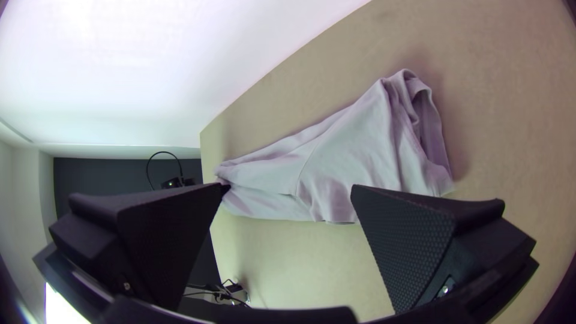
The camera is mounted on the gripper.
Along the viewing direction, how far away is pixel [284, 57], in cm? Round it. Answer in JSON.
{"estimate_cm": 44}

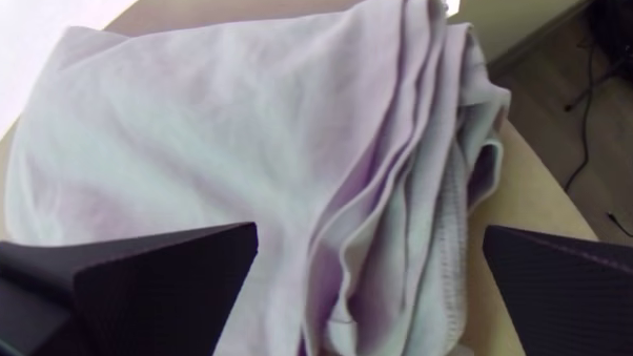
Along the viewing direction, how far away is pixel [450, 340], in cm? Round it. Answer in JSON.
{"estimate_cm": 10}

